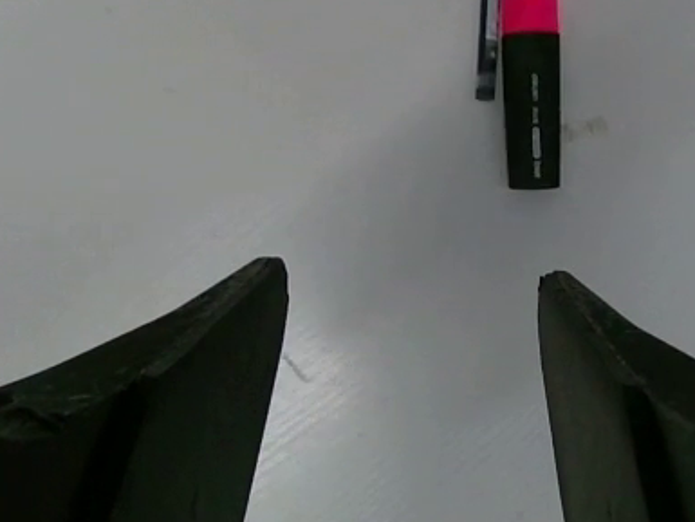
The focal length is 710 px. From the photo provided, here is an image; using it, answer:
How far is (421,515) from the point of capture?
1.088 ft

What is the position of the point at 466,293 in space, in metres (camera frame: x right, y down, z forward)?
(0.056, 0.015, 0.330)

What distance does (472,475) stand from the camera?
33.0 centimetres

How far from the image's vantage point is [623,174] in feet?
1.065

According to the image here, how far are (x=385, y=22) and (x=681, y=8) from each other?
14.6 centimetres

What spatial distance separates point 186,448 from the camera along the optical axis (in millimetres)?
99

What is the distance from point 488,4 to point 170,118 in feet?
0.523

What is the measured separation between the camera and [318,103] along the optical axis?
0.336m

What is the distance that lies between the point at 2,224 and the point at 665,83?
320mm

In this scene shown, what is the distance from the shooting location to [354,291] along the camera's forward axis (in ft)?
1.096

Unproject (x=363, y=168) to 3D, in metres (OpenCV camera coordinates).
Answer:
(0.008, -0.043, 0.334)

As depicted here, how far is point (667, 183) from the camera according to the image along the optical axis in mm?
323

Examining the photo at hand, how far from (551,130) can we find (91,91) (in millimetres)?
216

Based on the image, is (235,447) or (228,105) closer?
(235,447)

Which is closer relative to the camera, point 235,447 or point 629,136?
point 235,447

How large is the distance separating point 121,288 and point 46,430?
0.938 ft

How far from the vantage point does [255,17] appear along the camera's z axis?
338mm

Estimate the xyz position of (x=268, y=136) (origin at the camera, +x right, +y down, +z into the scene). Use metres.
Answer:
(-0.037, -0.059, 0.337)

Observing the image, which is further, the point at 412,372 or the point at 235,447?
the point at 412,372

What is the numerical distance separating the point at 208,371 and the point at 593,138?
26.9 cm

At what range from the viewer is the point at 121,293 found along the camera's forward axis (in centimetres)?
34.2
